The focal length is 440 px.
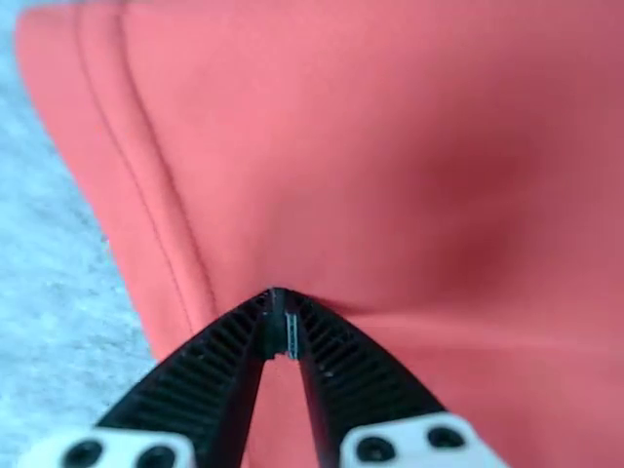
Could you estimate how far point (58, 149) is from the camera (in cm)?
10.5

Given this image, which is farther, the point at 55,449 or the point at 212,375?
the point at 212,375

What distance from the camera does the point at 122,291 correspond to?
123 millimetres

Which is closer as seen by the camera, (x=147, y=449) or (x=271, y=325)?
(x=147, y=449)

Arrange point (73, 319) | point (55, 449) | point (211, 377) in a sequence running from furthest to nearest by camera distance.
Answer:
point (73, 319) > point (211, 377) > point (55, 449)

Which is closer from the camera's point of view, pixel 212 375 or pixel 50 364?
pixel 212 375

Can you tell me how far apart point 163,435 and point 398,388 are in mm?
45

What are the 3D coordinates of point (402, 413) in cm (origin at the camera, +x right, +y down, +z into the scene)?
(1.9, 3.5, 8.3)

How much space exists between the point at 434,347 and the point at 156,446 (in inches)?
3.62

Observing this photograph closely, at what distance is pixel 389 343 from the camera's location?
0.451 ft

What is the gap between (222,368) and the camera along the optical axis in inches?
3.79

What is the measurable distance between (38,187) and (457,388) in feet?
0.44

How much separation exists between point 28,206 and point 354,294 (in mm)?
90

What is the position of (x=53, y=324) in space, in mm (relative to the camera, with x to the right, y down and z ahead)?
(-71, 28, 129)

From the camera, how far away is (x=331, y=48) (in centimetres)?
10.4

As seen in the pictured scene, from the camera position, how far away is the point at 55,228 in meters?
0.12

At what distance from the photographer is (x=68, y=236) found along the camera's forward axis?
0.12 m

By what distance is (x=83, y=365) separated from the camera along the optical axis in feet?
0.45

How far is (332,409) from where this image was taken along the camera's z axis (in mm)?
85

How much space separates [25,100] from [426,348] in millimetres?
126

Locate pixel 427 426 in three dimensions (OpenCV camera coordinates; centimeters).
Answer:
(2.2, 3.5, 7.8)

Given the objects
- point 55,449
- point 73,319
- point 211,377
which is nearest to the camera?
point 55,449

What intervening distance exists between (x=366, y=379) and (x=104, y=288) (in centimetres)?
7.6
